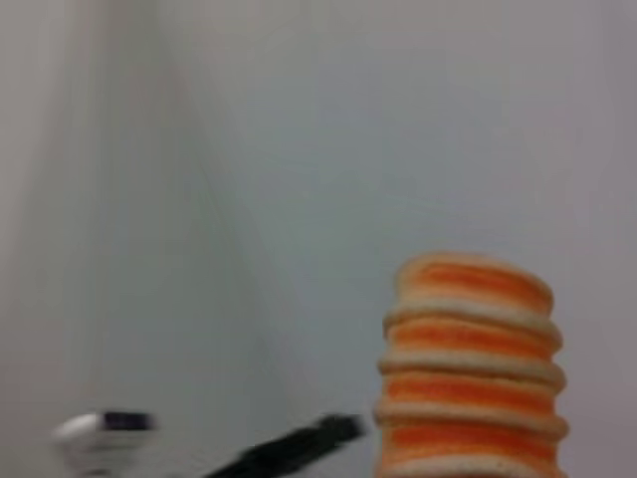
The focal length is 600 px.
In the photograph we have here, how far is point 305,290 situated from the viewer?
57.8 cm

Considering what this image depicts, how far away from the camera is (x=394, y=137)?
0.508 metres

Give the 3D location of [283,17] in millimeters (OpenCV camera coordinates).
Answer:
(-38, -202, 550)

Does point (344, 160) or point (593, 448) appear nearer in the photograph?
point (593, 448)

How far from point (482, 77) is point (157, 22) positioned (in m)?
0.337

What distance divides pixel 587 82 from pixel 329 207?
237 mm

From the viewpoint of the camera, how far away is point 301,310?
583 millimetres

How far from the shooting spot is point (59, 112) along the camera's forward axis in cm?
66.6

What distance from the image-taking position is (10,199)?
0.712 m

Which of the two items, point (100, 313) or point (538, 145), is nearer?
point (538, 145)

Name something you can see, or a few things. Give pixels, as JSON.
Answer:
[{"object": "long bread", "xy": [468, 368]}]

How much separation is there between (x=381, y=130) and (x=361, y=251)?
108 mm

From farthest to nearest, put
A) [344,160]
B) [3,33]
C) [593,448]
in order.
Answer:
[3,33], [344,160], [593,448]

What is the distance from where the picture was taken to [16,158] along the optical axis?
27.60 inches

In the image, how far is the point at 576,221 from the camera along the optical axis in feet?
1.363

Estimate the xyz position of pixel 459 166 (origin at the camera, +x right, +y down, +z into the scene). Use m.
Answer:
(0.105, -0.058, 0.473)

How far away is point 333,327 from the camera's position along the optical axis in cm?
56.7

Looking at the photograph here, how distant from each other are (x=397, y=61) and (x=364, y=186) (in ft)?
0.355
